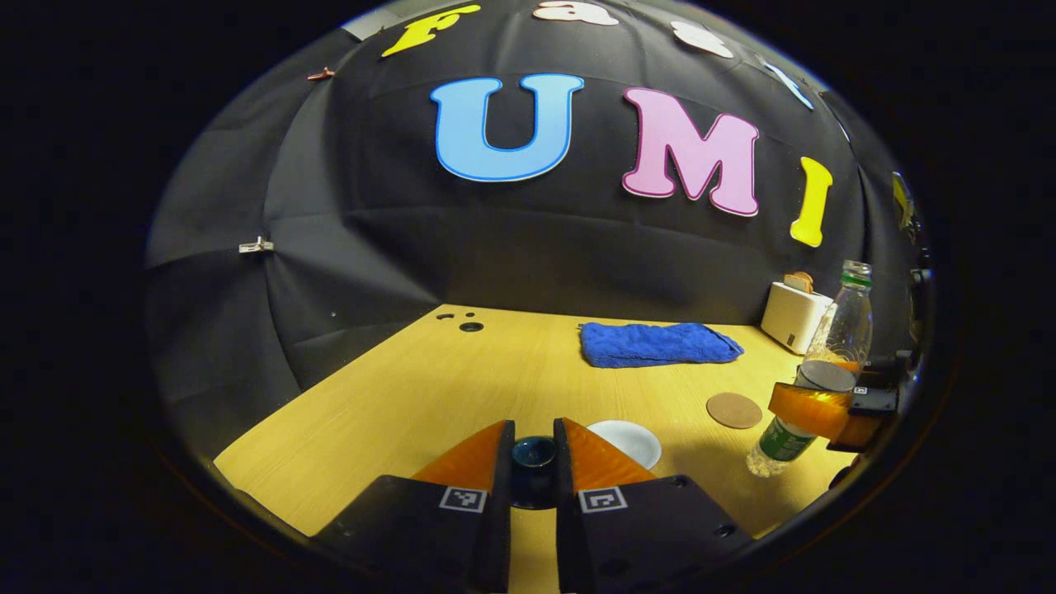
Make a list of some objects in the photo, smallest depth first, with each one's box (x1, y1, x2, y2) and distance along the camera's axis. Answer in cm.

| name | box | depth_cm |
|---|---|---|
| white plate | [587, 420, 662, 469] | 19.2 |
| blue towel | [581, 323, 744, 368] | 44.3 |
| blue letter U | [431, 73, 584, 182] | 45.9 |

